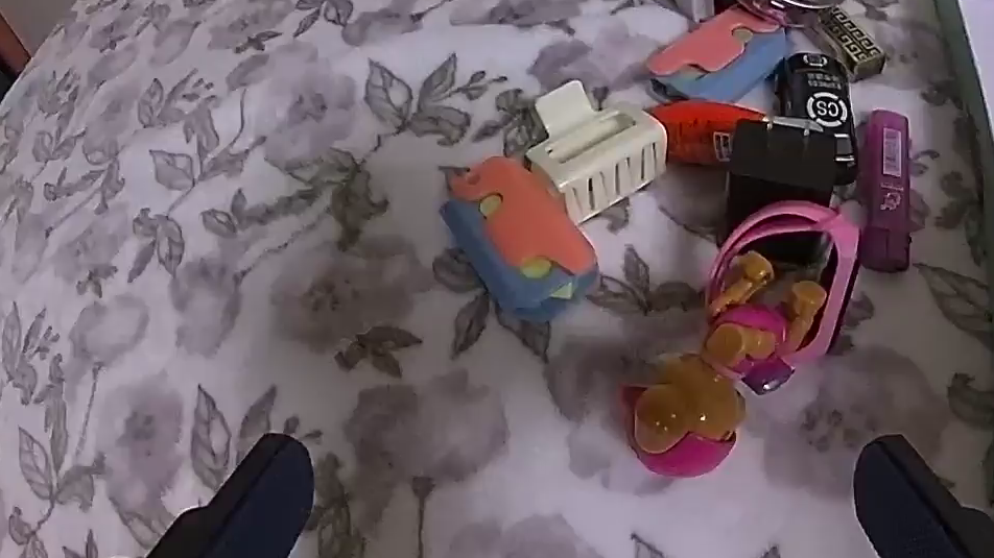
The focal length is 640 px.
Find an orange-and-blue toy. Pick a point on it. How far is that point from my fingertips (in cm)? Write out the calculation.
Where the fingertips would meet: at (579, 424), depth ≈ 13.1 cm
Orange-and-blue toy: at (510, 224), depth ≈ 25.1 cm
Forward = object depth - fingertip depth = 25.1 - 13.1 = 12.0 cm
Right of the fingertips ≈ -2.7 cm
Down from the fingertips ≈ -4.7 cm
Total distance = √(forward² + right² + down²) = √(12.0² + (-2.7)² + (-4.7)²) = 13.2 cm
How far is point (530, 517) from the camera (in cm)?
21.3
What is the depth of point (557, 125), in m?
0.27
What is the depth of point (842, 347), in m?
0.23
